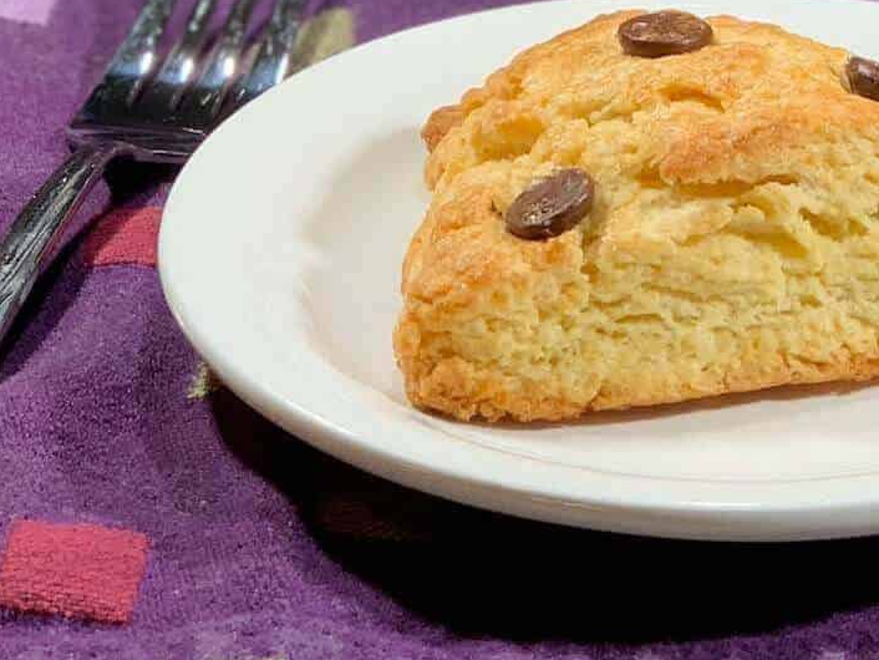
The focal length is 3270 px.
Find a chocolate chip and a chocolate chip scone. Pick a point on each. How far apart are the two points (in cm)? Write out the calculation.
Chocolate chip: at (664, 35), depth ≈ 47.1 cm
Chocolate chip scone: at (737, 228), depth ≈ 44.7 cm
Gap across the image ≈ 2.7 cm
Depth gap = 47.1 - 44.7 = 2.4 cm
Total distance = √(gap across the image² + depth gap²) = √(2.7² + 2.4²) = 3.6 cm
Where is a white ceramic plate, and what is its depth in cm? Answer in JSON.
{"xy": [741, 457], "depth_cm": 43.9}
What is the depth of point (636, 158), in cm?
45.1
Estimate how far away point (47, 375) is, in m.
0.47
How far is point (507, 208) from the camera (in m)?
0.45
